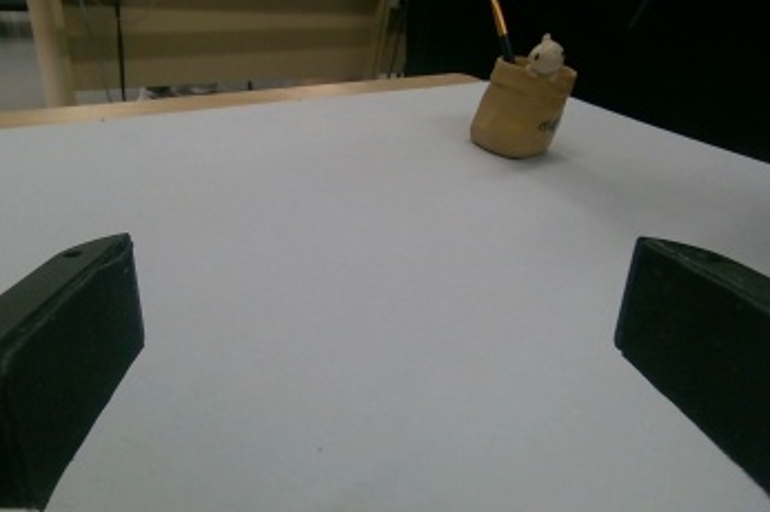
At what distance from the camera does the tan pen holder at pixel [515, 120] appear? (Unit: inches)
16.9 inches
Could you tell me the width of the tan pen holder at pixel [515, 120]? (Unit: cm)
7.1 centimetres
